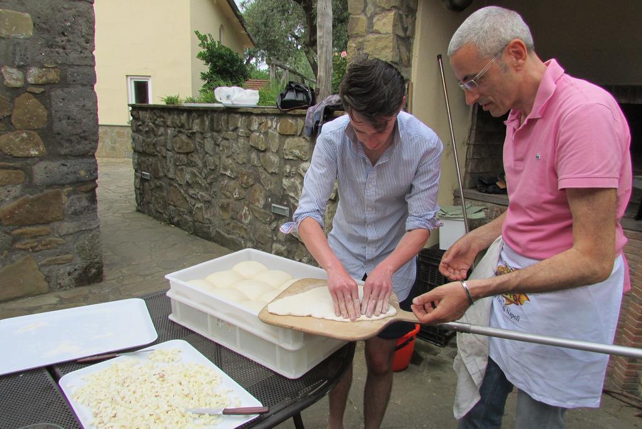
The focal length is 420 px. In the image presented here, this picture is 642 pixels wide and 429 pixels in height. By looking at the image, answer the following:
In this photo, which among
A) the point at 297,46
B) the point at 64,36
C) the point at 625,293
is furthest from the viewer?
the point at 297,46

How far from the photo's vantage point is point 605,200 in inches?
39.7

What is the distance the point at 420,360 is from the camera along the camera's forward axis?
2926 millimetres

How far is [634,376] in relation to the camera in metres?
2.55

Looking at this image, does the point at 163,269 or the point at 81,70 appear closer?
the point at 81,70

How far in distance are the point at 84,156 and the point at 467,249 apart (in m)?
3.21

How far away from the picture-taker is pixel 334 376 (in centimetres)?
129

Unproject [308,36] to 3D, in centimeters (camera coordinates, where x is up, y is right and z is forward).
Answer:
(475, -34, 1128)

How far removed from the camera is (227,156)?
4.55 metres

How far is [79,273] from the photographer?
3.69 meters

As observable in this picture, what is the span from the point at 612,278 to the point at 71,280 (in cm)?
389

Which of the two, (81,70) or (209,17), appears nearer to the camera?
(81,70)

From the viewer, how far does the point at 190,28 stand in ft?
38.5

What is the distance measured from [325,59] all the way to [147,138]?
3.44m

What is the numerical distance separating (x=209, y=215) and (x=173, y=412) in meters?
4.16

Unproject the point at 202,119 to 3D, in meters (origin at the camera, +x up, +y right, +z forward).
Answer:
(1.09, -1.35, 4.84)

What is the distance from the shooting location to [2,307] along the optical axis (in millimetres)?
3322

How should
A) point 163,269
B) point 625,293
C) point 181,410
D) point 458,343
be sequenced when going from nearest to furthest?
point 181,410
point 458,343
point 625,293
point 163,269

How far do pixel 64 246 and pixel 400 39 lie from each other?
3163 mm

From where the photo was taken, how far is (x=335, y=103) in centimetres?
303

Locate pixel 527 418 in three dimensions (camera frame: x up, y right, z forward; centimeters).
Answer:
(-63, 65, 132)

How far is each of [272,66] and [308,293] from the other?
631 centimetres

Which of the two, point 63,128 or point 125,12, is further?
point 125,12
